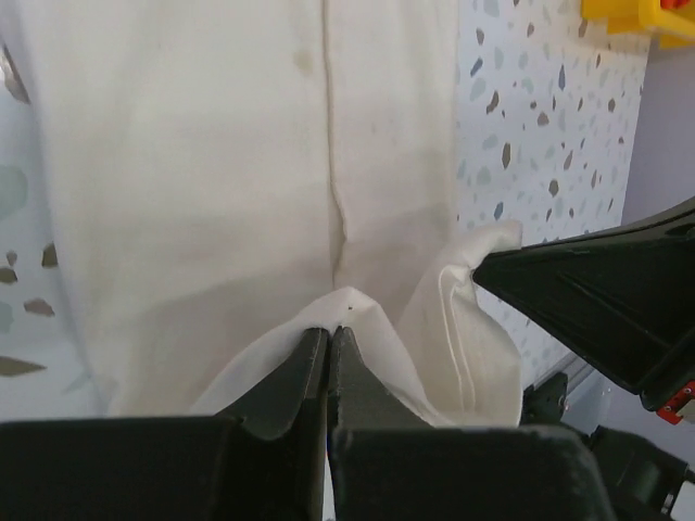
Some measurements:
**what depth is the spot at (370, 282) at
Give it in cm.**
The camera is 27.8 centimetres from the spot at (370, 282).

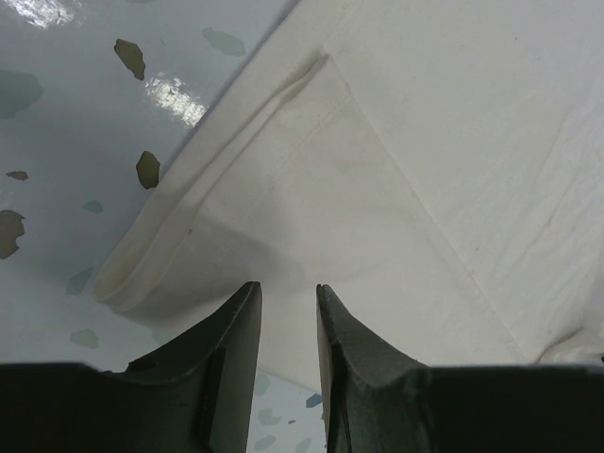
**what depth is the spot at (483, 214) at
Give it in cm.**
The camera is 25.1 centimetres from the spot at (483, 214).

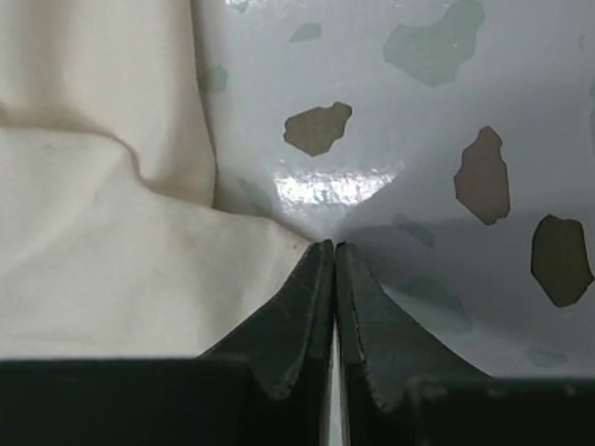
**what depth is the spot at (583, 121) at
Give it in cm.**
The camera is 11.1 centimetres from the spot at (583, 121).

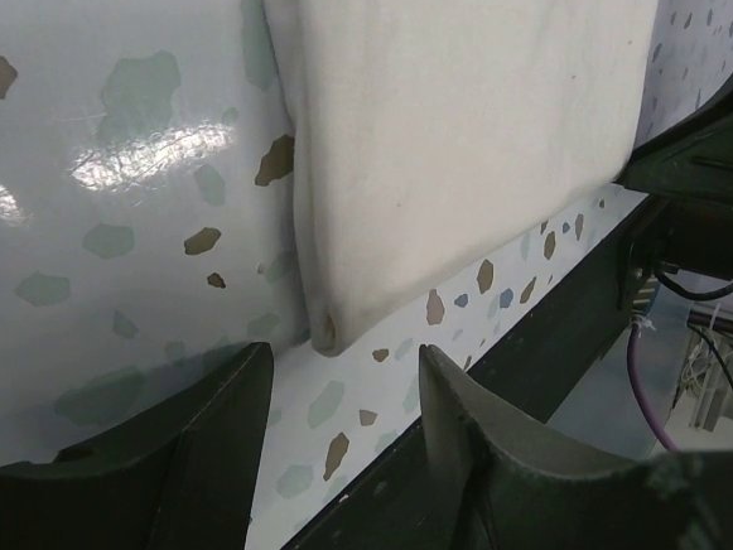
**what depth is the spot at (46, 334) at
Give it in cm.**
The camera is 10.6 centimetres from the spot at (46, 334).

